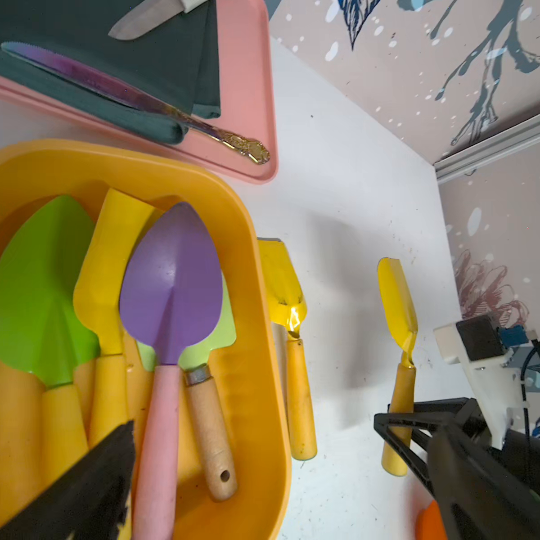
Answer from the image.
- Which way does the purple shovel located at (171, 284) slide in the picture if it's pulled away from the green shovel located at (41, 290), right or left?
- Right.
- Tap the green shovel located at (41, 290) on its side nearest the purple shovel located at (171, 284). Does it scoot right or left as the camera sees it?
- Left.
